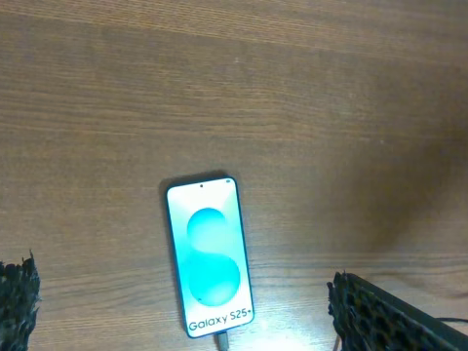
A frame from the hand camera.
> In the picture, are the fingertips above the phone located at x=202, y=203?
no
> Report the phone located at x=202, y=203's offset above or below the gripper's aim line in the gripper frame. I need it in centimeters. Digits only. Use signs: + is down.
9.3
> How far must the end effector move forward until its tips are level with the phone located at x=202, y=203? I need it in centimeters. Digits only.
20.4
